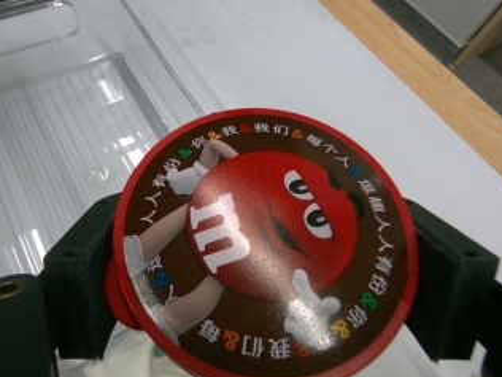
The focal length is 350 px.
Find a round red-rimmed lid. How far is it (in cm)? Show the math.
Position in the image: (266, 260)
Opposite edges: (115, 244), (415, 244)
Size in the image = 415 - 115 = 300 px
True size ≈ 5.6 cm
Distance = focal length * true size / size in the image = 350 * 5.6 / 300 = 6.5 cm
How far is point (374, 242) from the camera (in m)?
0.064
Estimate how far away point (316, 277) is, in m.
0.061
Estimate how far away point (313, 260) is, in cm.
6.3
